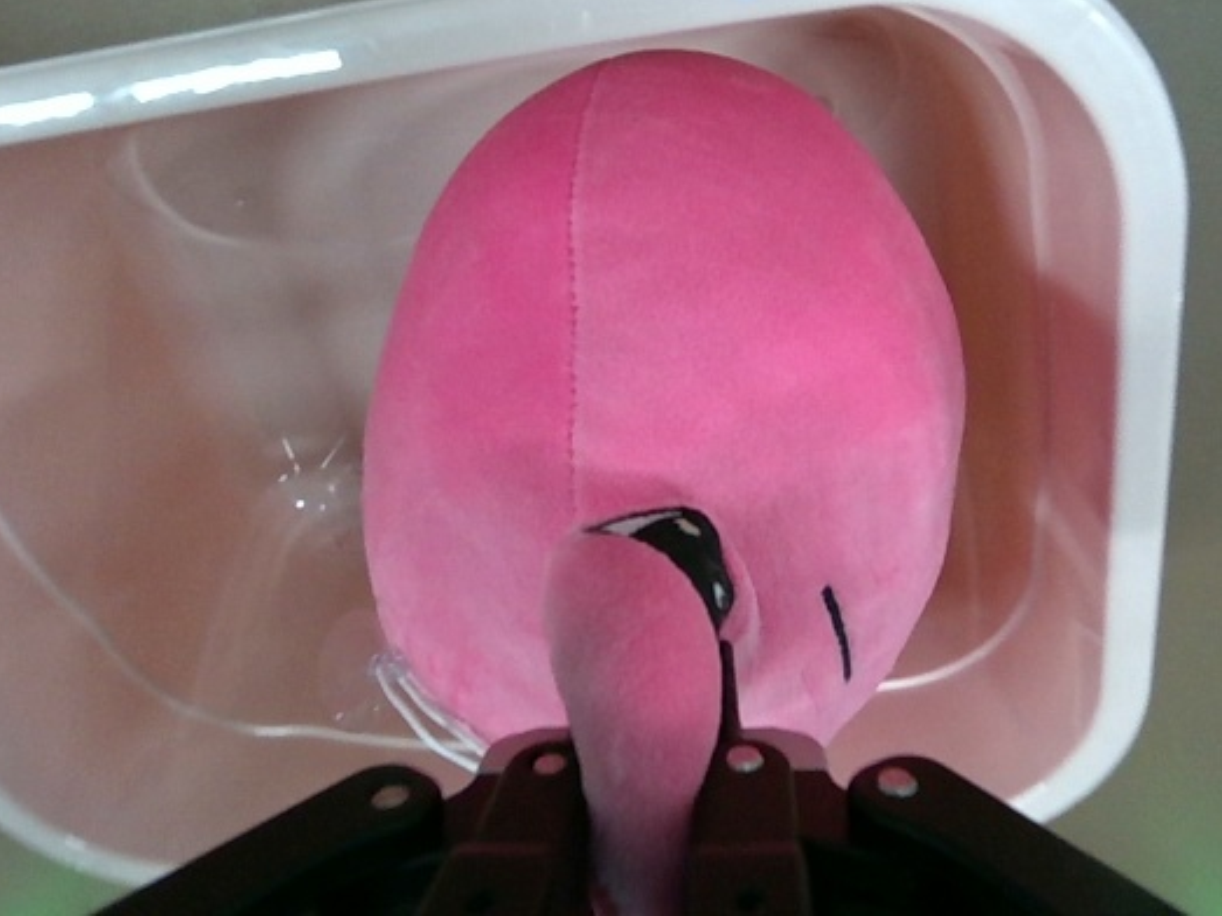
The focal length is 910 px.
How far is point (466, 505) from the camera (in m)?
0.164
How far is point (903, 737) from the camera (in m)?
0.268
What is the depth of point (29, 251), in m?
0.273
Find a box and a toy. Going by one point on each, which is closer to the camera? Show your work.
Box: at (197, 204), depth ~ 30.5 cm
Toy: at (664, 424), depth ~ 15.7 cm
Comparison: 15.7 < 30.5
Closer: toy
